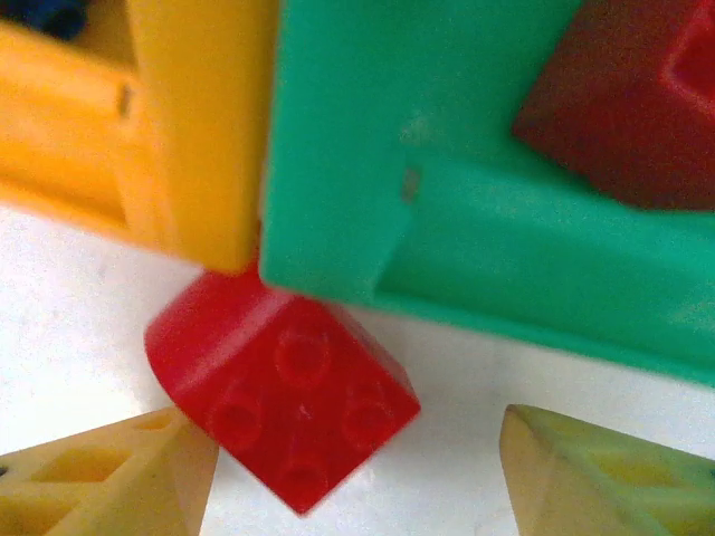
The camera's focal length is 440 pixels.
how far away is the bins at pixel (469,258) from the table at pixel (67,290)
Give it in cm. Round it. It comes to 8 cm.
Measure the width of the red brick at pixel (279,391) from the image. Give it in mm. About 31 mm across.
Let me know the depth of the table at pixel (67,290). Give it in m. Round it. Roughly 0.09 m from the viewpoint.
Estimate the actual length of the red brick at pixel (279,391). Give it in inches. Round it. It measures roughly 2 in.
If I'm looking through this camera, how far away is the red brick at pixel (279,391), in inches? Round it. Depth: 3 in.
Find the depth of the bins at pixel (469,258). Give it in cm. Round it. About 5 cm from the camera.
